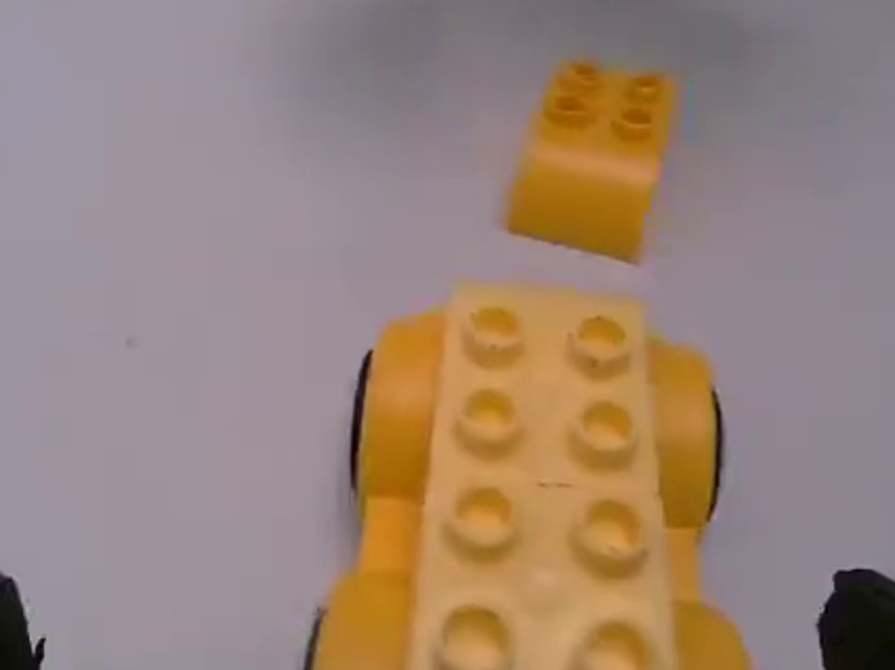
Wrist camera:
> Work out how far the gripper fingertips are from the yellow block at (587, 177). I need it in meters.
0.125
